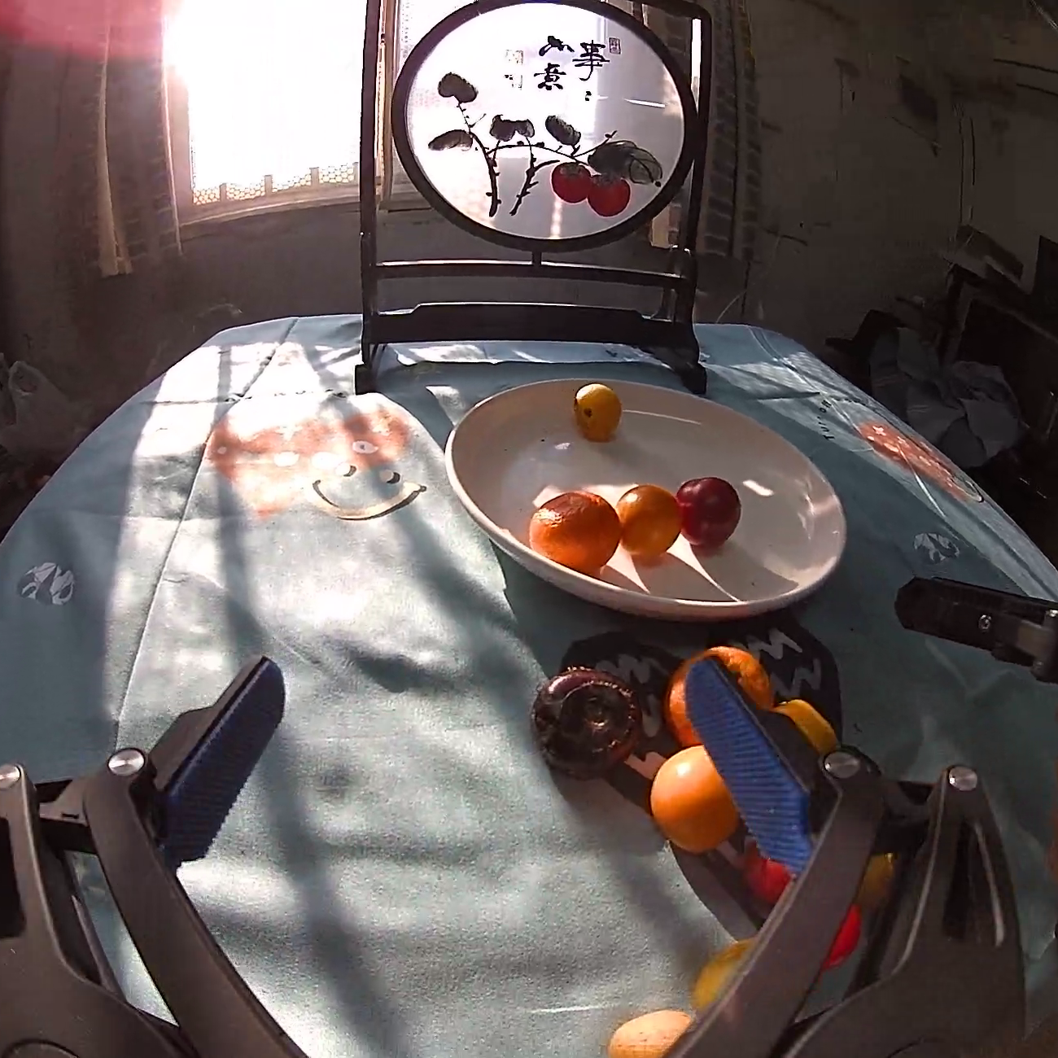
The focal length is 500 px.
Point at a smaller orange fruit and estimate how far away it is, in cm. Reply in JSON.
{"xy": [574, 531], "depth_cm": 22.7}
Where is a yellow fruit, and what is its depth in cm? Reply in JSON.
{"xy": [597, 409], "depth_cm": 35.5}
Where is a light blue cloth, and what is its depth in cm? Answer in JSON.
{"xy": [403, 883], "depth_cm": 13.4}
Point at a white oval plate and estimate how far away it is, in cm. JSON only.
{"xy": [516, 449], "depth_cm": 34.7}
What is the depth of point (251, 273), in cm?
95.1
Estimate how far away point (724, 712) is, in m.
0.091
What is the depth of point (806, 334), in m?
1.131
